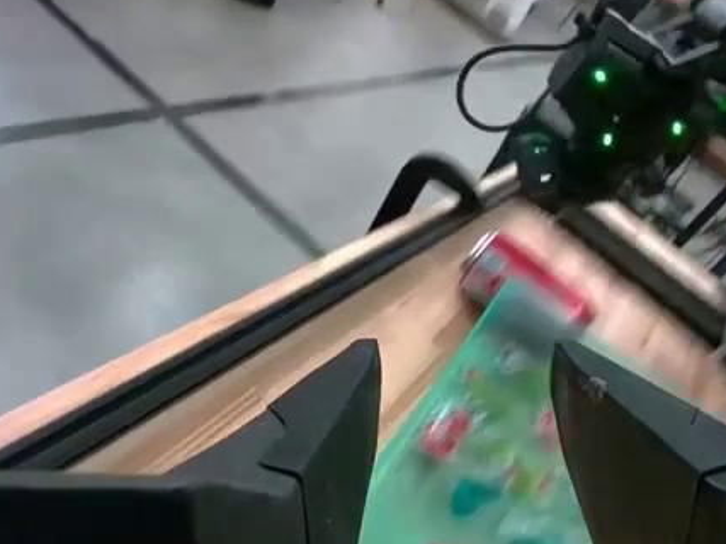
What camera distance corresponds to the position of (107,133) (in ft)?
6.135

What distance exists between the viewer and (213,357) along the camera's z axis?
35.8 centimetres

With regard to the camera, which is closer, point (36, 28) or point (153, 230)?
point (153, 230)

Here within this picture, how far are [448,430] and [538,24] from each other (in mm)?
5639

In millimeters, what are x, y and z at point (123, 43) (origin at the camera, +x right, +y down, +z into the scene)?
(-948, -913, 2299)

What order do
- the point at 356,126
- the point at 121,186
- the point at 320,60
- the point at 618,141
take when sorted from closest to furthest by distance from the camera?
1. the point at 618,141
2. the point at 121,186
3. the point at 356,126
4. the point at 320,60

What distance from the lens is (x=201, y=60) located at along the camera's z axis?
8.008 ft

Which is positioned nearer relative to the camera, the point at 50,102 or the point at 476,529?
the point at 476,529

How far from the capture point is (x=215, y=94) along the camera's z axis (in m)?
2.287

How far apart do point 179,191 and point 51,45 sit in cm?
84.2

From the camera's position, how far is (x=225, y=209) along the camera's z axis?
5.949 ft

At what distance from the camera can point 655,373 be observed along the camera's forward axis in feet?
1.784

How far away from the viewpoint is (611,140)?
1.511 feet

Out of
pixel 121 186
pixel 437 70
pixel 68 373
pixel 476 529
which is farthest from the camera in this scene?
pixel 437 70

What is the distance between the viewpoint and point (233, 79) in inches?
95.74

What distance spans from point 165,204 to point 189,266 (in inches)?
10.20

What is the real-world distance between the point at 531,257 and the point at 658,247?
380mm

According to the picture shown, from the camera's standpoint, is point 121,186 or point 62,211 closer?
point 62,211

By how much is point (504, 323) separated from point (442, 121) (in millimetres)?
2669

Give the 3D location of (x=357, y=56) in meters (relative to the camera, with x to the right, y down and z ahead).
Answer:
(-0.022, -1.215, 3.130)

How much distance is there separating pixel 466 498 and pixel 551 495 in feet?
0.240

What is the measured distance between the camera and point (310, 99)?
8.449 feet

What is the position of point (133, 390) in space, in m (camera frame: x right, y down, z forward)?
(-0.127, 0.066, 0.322)
